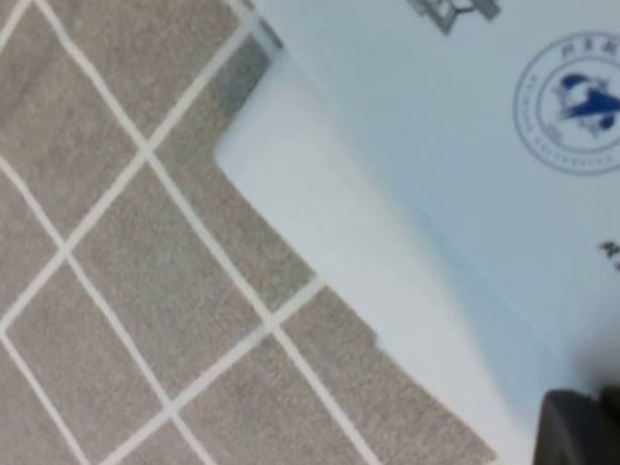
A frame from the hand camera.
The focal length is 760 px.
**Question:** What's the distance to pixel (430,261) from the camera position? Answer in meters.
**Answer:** About 0.13 m

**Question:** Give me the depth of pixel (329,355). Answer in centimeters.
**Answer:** About 16 cm

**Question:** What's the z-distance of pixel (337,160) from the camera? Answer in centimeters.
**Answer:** About 13 cm

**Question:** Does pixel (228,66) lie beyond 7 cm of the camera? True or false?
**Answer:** True

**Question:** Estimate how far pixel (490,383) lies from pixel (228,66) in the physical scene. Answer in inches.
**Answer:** About 3 in

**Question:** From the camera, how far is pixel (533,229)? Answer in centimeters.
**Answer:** About 12 cm

